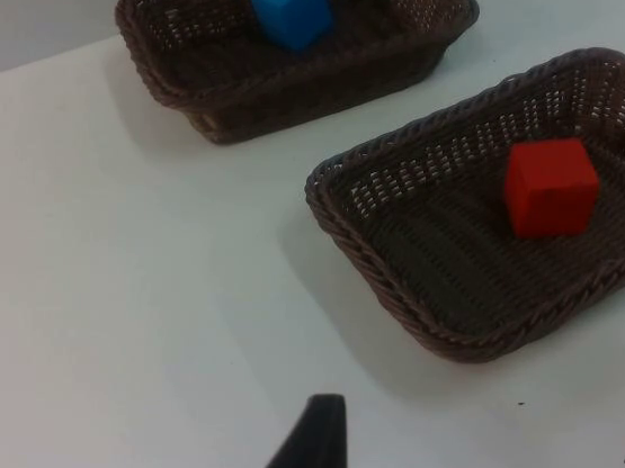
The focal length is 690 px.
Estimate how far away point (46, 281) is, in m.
0.509
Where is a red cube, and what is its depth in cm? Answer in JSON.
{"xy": [548, 188], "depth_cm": 46.9}
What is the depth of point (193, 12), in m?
0.658
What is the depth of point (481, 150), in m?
0.551
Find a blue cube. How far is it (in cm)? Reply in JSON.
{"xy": [291, 7], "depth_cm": 62.7}
